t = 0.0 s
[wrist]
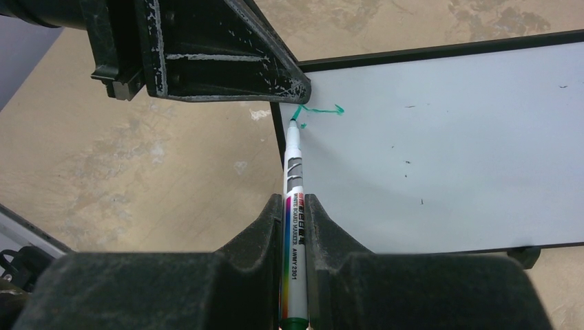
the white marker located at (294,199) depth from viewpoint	0.144 m
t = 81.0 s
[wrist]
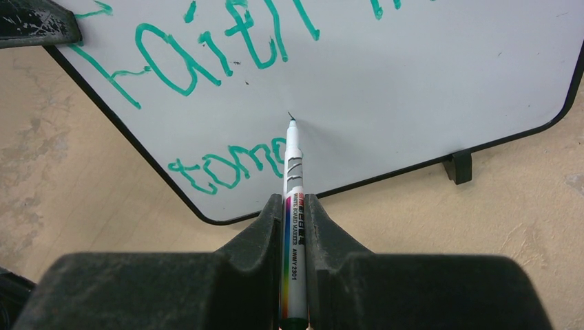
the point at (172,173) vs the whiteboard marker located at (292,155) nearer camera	the whiteboard marker located at (292,155)
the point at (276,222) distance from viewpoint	0.105 m
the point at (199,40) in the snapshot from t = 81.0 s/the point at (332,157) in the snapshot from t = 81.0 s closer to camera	the point at (199,40) in the snapshot from t = 81.0 s
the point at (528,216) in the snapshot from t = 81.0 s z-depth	0.238 m
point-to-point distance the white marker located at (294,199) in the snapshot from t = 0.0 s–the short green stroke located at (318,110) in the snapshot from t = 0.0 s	0.077 m
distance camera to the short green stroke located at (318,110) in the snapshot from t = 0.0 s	0.197 m
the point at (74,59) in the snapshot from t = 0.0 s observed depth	0.416 m
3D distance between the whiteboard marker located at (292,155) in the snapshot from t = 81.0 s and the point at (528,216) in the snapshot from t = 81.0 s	0.206 m
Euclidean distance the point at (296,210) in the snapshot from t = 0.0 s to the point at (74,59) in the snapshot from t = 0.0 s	0.454 m
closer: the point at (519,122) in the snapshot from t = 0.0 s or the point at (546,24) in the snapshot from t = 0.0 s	the point at (519,122) in the snapshot from t = 0.0 s
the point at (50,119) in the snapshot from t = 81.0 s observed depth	0.363 m
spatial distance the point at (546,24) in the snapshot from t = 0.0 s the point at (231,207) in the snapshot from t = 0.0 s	0.455 m
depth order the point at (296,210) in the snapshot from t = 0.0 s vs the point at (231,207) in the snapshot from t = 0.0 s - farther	the point at (231,207) in the snapshot from t = 0.0 s
